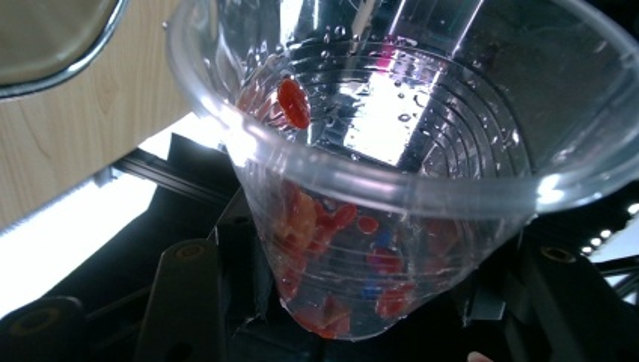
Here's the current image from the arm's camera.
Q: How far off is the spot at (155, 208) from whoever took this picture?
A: 148 cm
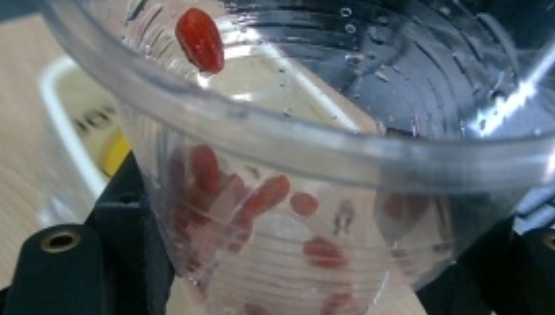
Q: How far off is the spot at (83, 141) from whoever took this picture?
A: 32 cm
